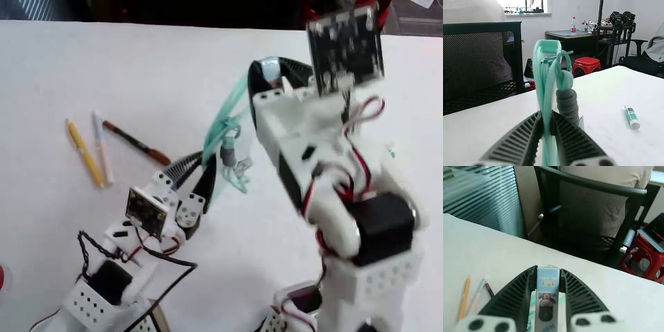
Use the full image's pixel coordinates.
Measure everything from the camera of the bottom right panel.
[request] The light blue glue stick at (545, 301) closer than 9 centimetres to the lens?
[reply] no
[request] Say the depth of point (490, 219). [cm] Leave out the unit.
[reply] 104.8
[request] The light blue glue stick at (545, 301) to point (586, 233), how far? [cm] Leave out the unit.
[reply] 71.0
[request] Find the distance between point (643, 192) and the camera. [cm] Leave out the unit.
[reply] 52.4
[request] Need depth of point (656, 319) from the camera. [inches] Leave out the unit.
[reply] 16.7
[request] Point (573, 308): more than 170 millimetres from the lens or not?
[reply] no
